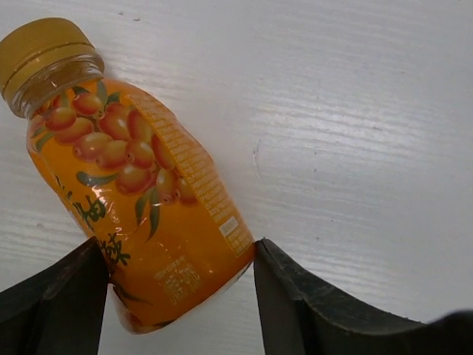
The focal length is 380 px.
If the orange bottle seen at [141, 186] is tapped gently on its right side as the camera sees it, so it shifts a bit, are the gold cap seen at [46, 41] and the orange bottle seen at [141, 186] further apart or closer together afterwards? closer together
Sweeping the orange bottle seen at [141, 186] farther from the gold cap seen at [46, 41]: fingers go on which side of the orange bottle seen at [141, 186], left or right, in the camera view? left
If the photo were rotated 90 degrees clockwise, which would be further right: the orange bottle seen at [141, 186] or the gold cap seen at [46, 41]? the gold cap
